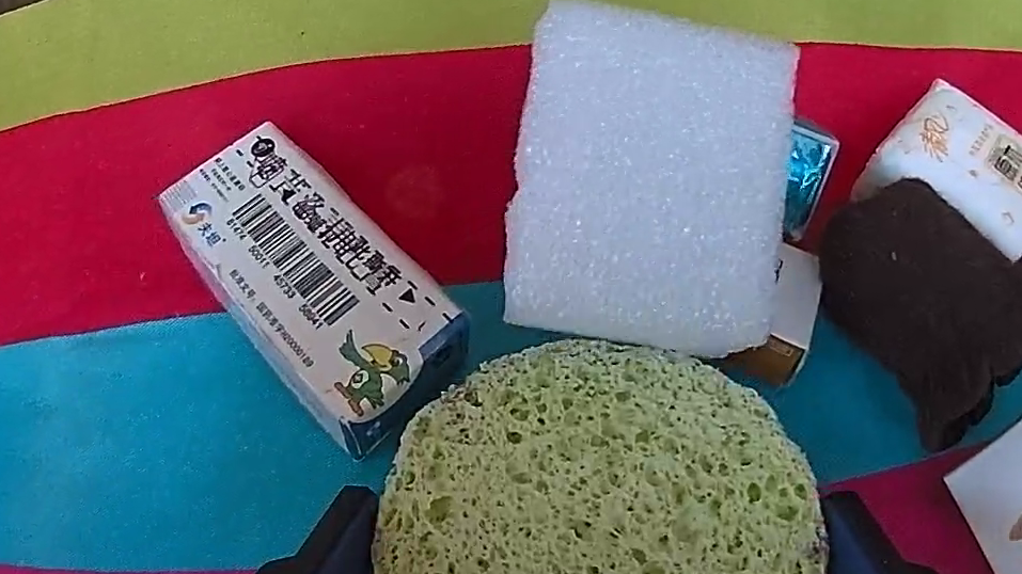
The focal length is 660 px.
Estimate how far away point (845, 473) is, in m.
0.13
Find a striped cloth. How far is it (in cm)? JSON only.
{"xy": [75, 440], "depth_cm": 12.4}
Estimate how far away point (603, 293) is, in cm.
12.0
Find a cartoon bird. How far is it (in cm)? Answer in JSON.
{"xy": [375, 371], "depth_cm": 12.2}
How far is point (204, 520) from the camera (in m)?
0.12
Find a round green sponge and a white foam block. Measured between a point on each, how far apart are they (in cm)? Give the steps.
Round green sponge: pixel (598, 552), depth ≈ 9.5 cm
White foam block: pixel (646, 184), depth ≈ 11.9 cm
Difference in the image plane ≈ 6.1 cm
Depth difference = 11.9 - 9.5 = 2.4 cm
Distance = √(difference in the image plane² + depth difference²) = √(6.1² + 2.4²) = 6.6 cm
